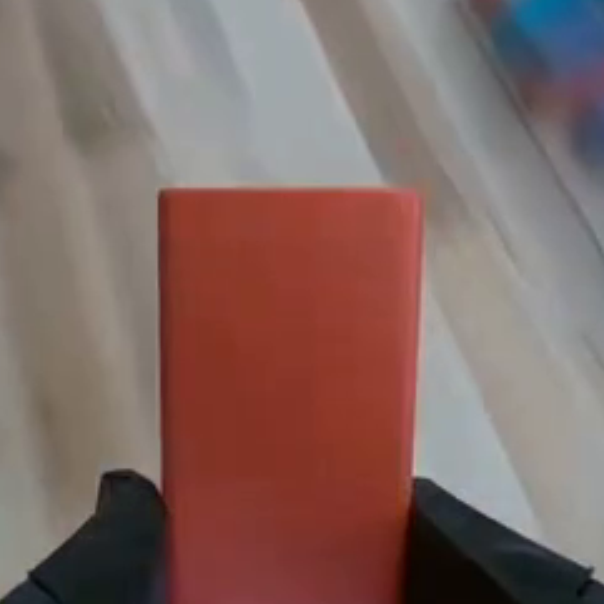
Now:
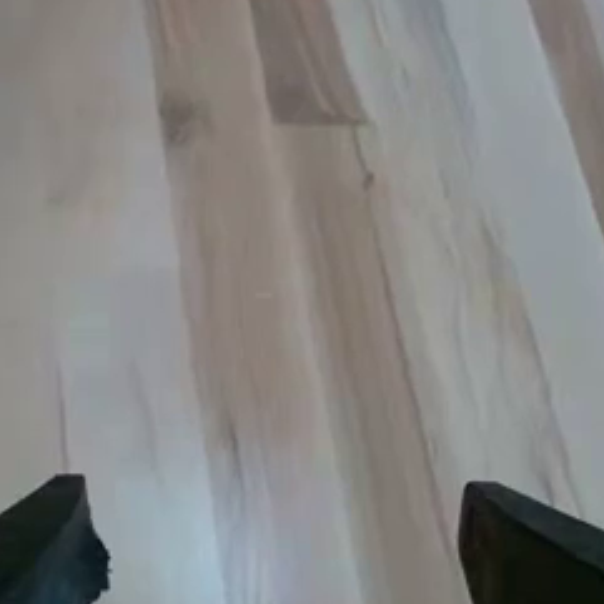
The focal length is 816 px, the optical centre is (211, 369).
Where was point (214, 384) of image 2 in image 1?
[33, 375]
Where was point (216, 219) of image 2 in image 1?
[28, 243]
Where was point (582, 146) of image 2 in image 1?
[358, 108]
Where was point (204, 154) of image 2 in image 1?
[15, 193]
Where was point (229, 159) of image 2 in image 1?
[36, 192]
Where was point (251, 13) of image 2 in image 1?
[49, 70]
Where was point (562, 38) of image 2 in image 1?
[334, 20]
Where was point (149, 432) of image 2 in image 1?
out of view
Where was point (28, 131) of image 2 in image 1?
out of view
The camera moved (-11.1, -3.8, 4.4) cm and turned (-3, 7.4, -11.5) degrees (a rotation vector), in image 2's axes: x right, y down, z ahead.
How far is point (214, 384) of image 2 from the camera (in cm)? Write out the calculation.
Match in image 1: (33, 375)
Lens distortion: small
Without the rotation = (33, 375) rotated by (3, -7.4, 11.5) degrees = (-74, 284)
Disparity in x = -74 - 214 = -288 px
Pixels from centre = -74 - 211 = -285 px
Depth = (focal length × move right - pixels from centre × move ahead) / disparity = (816 × (-11.1) - (-285) × 4.4) / (-288) = (-9057.6 - (-1254)) / (-288) = -7803.6 / (-288) = 27.1 cm
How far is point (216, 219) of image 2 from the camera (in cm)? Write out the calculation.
Match in image 1: (28, 243)
Lens distortion: small
Without the rotation = (28, 243) rotated by (3, -7.4, 11.5) degrees = (-53, 147)
Disparity in x = -53 - 216 = -269 px
Pixels from centre = -53 - 211 = -264 px
Depth = (focal length × move right - pixels from centre × move ahead) / disparity = (816 × (-11.1) - (-264) × 4.4) / (-269) = (-9057.6 - (-1161.6)) / (-269) = -7896 / (-269) = 29.4 cm
